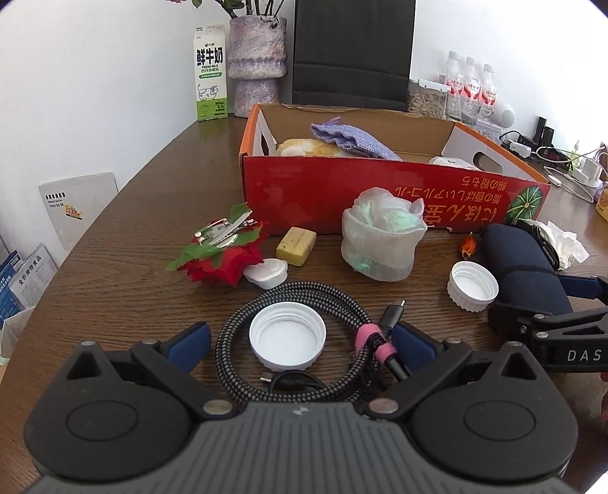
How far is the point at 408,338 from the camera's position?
11.7 centimetres

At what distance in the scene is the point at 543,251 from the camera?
0.201 meters

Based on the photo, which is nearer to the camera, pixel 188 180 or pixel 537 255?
pixel 537 255

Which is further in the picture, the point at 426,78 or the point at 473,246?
the point at 426,78

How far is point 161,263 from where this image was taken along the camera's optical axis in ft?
0.687

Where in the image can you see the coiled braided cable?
(304, 293)

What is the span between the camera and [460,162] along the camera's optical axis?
301mm

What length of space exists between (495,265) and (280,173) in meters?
0.186

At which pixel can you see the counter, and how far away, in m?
[125,213], 0.268 m

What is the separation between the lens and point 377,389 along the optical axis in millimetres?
123

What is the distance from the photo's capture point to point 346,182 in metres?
0.206

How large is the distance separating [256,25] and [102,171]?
2.198 ft

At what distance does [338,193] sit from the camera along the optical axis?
0.212m

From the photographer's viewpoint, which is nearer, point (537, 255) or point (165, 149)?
point (537, 255)

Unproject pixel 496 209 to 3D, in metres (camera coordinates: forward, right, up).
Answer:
(0.236, 0.197, 0.045)

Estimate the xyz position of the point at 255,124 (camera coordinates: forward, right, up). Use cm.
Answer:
(28.0, -4.9, 13.9)

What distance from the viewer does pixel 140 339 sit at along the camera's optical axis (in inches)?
6.08

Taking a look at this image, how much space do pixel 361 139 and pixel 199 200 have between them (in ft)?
0.579

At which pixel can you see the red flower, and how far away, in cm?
(224, 262), 17.0 cm

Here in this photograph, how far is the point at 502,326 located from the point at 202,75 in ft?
2.219
